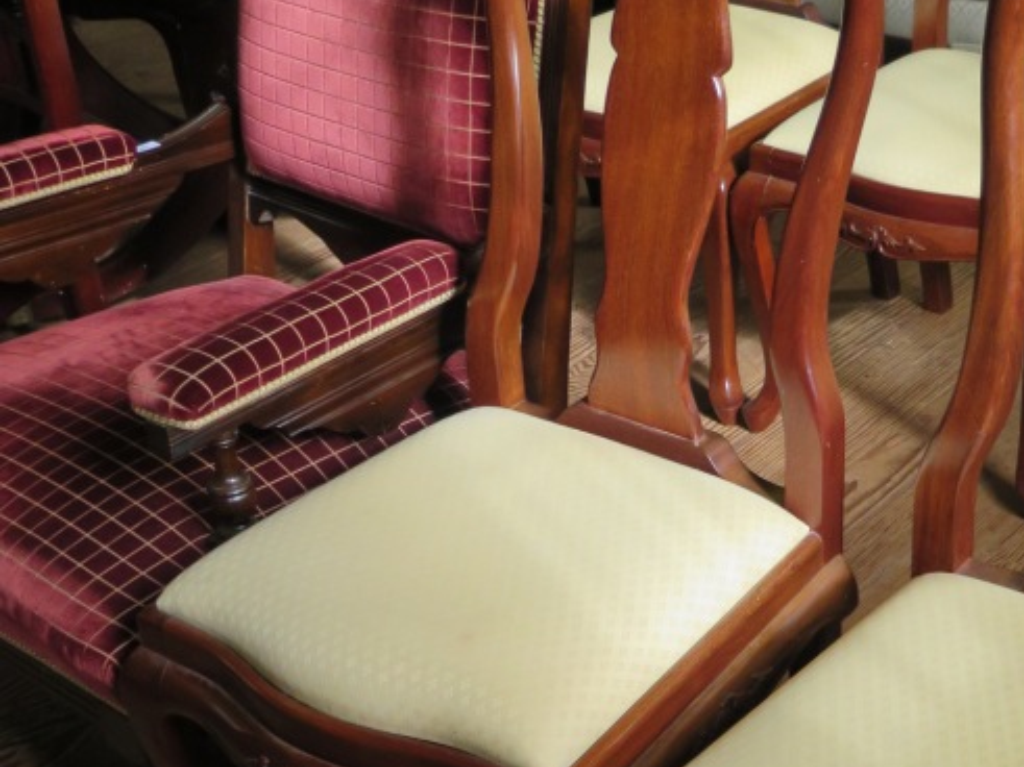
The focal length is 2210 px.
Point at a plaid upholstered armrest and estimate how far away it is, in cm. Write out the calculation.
Pixel: (307, 355)
Opposite edges: (147, 417), (457, 286)
Span in pixels = √((457 − 147)² + (417 − 286)²) = 337 px
Physical span ≈ 29.2 cm
Distance = focal length × physical span / span in pixels = 2210 × 29.2 / 337 = 191.5 cm
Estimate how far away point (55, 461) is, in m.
1.95
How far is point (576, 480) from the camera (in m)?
1.87
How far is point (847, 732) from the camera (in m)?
1.64
